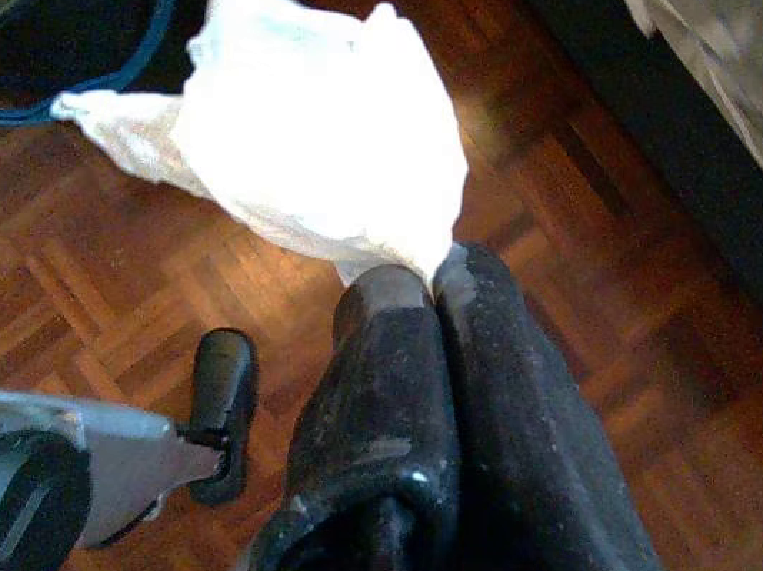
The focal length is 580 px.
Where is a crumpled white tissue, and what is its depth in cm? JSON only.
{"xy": [306, 143], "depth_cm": 9.4}
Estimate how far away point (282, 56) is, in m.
0.099
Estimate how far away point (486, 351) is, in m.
0.065
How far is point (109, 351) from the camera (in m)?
0.681
